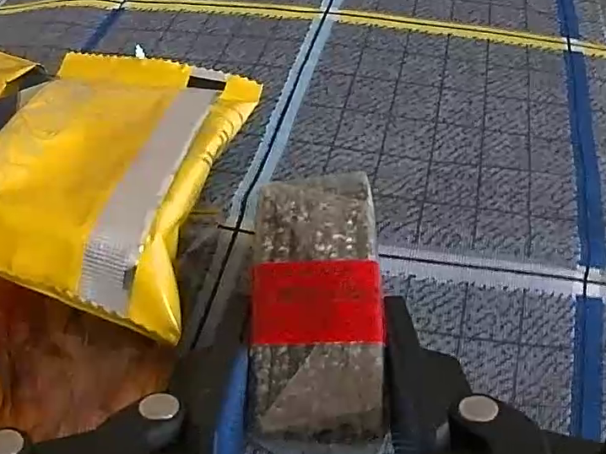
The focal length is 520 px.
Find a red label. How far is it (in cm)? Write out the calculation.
Pixel: (300, 301)
Endpoints: (251, 304), (381, 301)
Size in the image = sqrt((381 - 251)^2 + (304 - 301)^2) = 130 px
Physical size: about 2.6 cm
Distance from the camera = focal length * physical size / size in the image = 520 * 2.6 / 130 = 10.4 cm
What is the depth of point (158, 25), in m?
0.221
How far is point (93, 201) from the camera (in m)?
0.112
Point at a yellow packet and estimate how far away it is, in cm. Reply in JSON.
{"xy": [74, 202], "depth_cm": 11.1}
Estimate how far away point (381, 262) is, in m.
0.143
